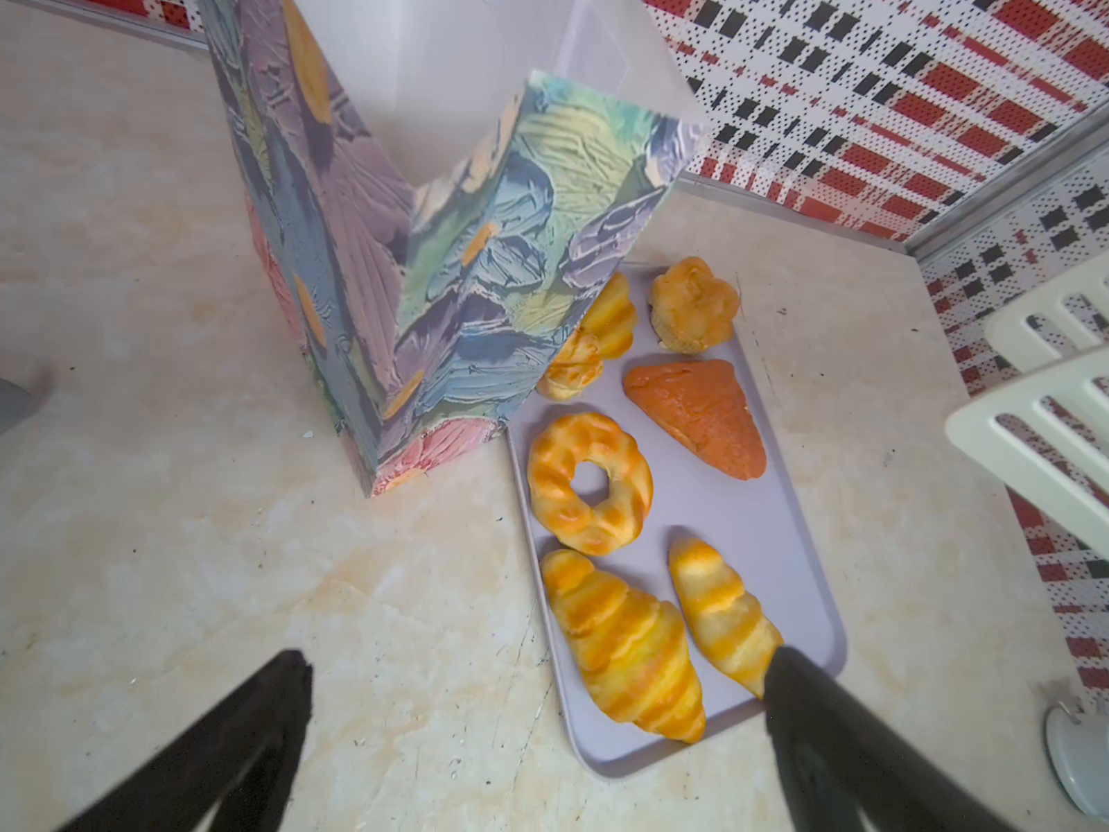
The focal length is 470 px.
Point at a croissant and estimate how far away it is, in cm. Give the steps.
Position in the image: (621, 628)
Endpoints: (579, 666), (682, 621)
Apparent size = sqrt((682 - 579)^2 + (666 - 621)^2) = 112 px
Actual size ≈ 7.5 cm
Distance from the camera = focal length * actual size / apparent size = 470 * 7.5 / 112 = 31.5 cm
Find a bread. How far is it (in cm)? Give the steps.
Position in the image: (690, 394)
Endpoints: (659, 364), (766, 455)
Apparent size = sqrt((766 - 659)^2 + (455 - 364)^2) = 140 px
Actual size ≈ 12.4 cm
Distance from the camera = focal length * actual size / apparent size = 470 * 12.4 / 140 = 41.6 cm
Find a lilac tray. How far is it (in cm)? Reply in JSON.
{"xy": [746, 518], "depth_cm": 42.4}
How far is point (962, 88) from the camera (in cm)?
53.1
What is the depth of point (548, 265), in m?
0.175
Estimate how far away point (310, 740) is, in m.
0.269
